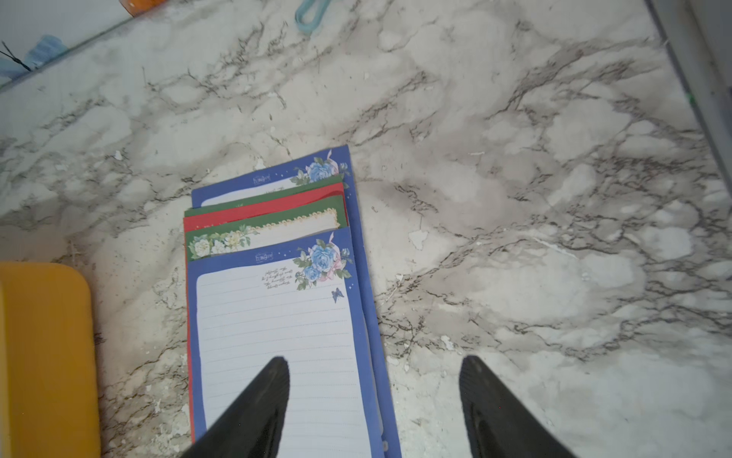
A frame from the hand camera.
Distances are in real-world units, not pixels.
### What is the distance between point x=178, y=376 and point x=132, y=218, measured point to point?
~164 mm

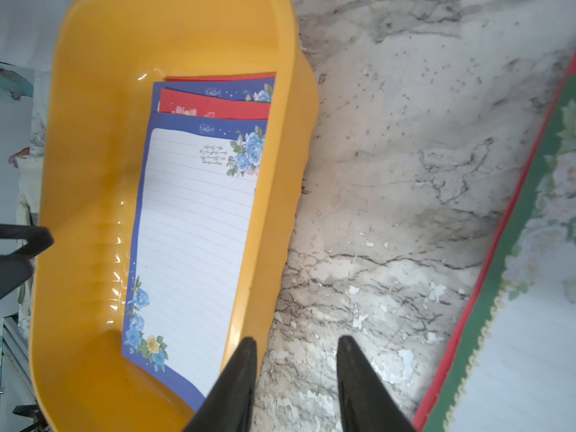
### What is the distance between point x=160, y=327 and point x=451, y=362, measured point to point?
~252 mm

